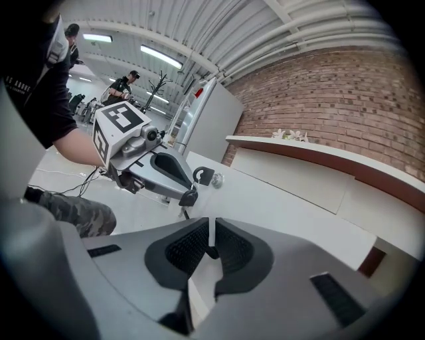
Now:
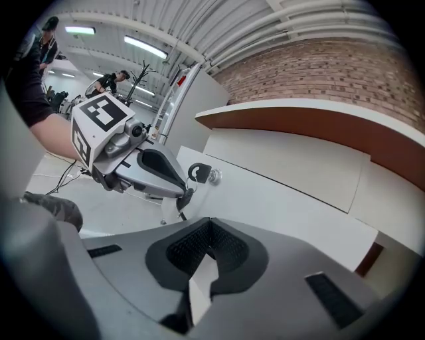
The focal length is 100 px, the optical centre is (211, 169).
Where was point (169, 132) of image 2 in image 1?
[188, 141]
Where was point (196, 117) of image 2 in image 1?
[227, 139]
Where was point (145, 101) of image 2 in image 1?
[159, 108]
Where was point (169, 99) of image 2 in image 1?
[184, 109]
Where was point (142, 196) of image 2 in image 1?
[158, 199]
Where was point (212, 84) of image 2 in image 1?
[228, 96]
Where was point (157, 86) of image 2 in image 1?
[171, 94]
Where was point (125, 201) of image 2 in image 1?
[143, 203]
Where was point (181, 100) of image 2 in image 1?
[200, 112]
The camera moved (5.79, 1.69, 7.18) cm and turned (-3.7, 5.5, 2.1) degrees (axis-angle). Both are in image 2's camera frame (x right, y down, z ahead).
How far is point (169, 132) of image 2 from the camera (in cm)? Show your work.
In image 1: (188, 141)
Lens distortion: small
Corrected for the turn = (188, 141) rotated by (3.7, -5.5, -2.1) degrees = (176, 134)
Disparity in x = 176 - 169 = 7 px, too small to triangulate
Depth by eye ≈ 90.8 cm
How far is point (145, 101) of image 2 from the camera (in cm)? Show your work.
In image 1: (159, 108)
Lens distortion: too large to triangulate
Depth by eye ≈ 467.6 cm
